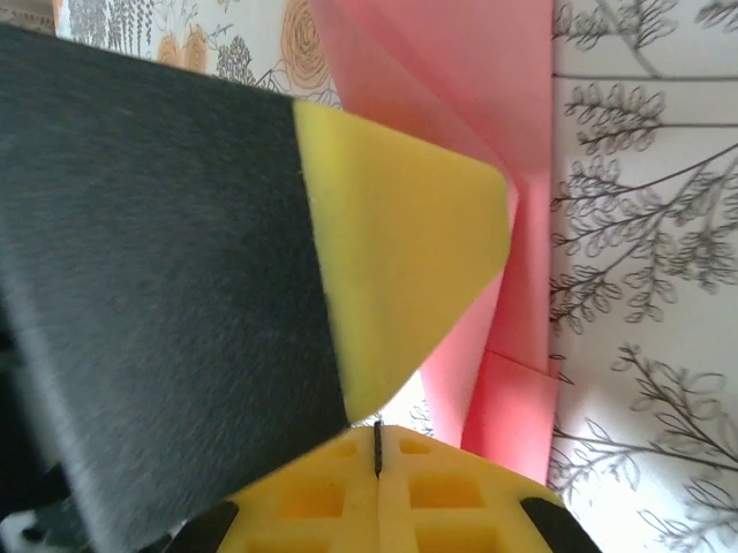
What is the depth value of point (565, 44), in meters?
It's about 0.094 meters away.

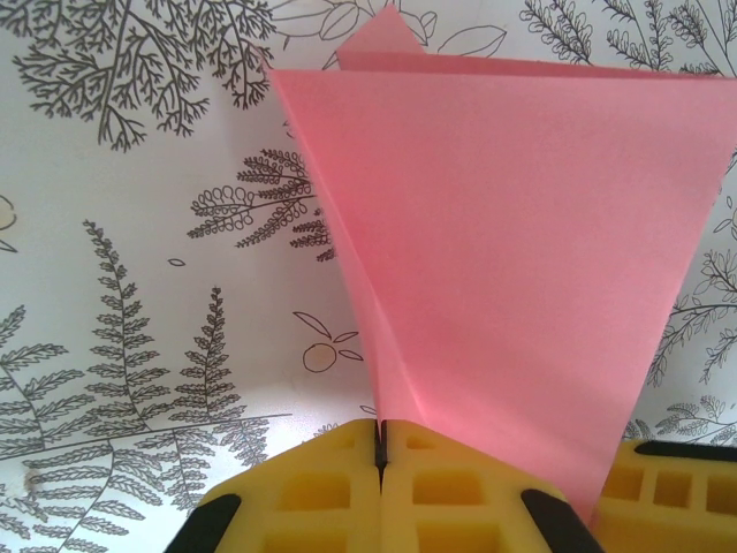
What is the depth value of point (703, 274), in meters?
It's about 0.160 meters away.

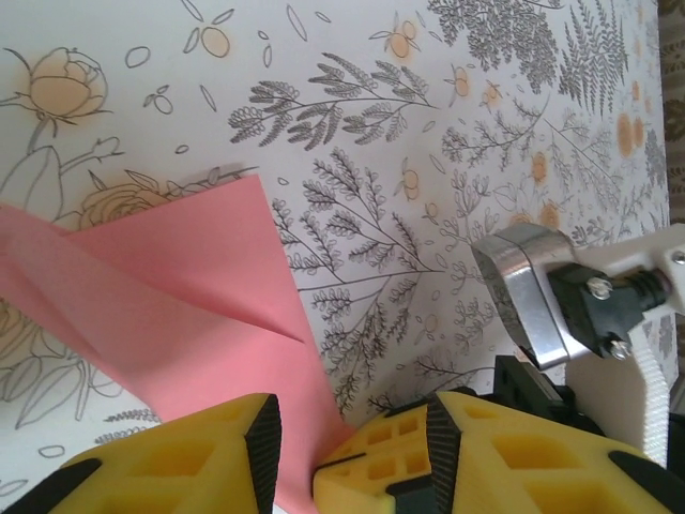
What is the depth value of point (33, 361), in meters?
It's about 0.104 meters away.

